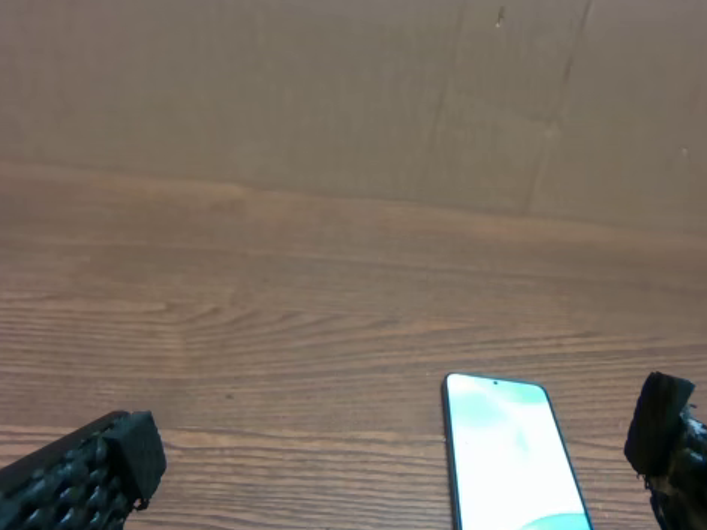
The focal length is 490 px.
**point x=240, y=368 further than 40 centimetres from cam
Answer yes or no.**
No.

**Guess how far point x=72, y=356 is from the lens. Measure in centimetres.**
Approximately 33.0 centimetres.

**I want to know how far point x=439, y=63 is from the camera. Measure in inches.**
Approximately 21.7 inches.

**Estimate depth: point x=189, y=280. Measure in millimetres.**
Approximately 420 millimetres.

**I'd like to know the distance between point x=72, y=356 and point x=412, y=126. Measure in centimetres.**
Approximately 42.6 centimetres.

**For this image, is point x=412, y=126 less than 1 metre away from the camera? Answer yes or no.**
Yes.

